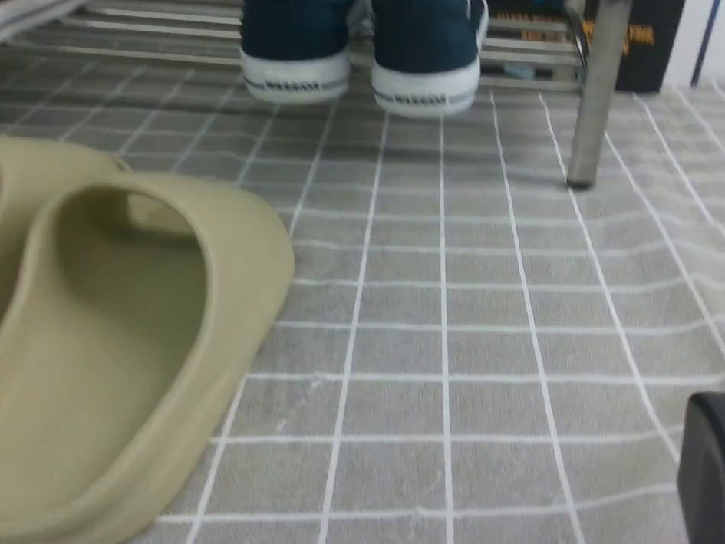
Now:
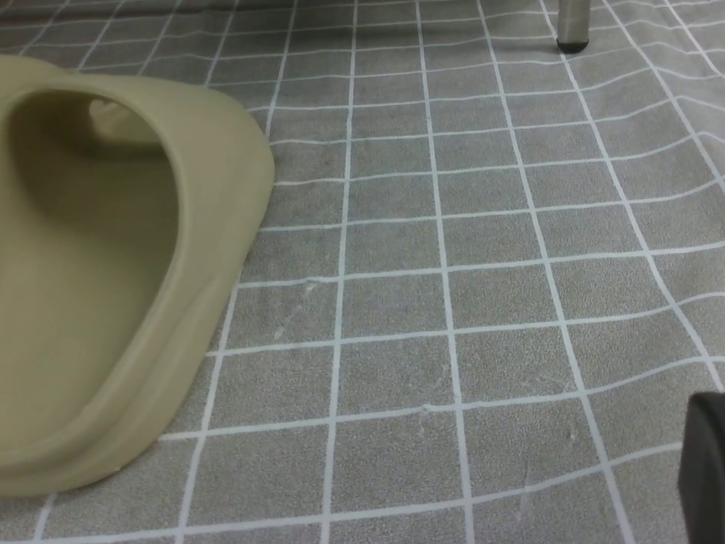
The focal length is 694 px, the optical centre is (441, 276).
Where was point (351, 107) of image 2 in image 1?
[371, 217]
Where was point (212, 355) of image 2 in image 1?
[215, 441]
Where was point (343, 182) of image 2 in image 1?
[356, 285]
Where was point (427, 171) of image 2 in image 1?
[437, 283]
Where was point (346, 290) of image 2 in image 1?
[350, 389]
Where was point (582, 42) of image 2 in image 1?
[590, 181]
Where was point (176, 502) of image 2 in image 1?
out of view
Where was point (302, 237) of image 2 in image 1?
[313, 334]
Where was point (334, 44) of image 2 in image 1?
[361, 157]
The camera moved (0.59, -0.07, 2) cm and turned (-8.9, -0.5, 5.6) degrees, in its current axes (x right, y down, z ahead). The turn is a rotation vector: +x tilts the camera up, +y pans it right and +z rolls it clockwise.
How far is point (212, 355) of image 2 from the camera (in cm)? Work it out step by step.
In image 1: (215, 441)
Lens distortion: small
Corrected for the turn = (215, 441) rotated by (8.9, 0.5, -5.6) degrees = (239, 350)
Disparity in x = 239 − 212 = 27 px
Pixels from centre = 239 − 441 = -202 px
Depth = (focal length × move right − pixels from centre × move ahead) / disparity = (694 × 0.59 − (-202) × 2) / 27 = (409.46 − (-404)) / 27 = 813.46 / 27 = 30.1 cm
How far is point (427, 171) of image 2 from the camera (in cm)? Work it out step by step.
In image 1: (437, 283)
Lens distortion: small
Corrected for the turn = (437, 283) rotated by (8.9, 0.5, -5.6) degrees = (438, 175)
Disparity in x = 438 − 427 = 11 px
Pixels from centre = 438 − 441 = -3 px
Depth = (focal length × move right − pixels from centre × move ahead) / disparity = (694 × 0.59 − (-3) × 2) / 11 = (409.46 − (-6)) / 11 = 415.46 / 11 = 37.8 cm
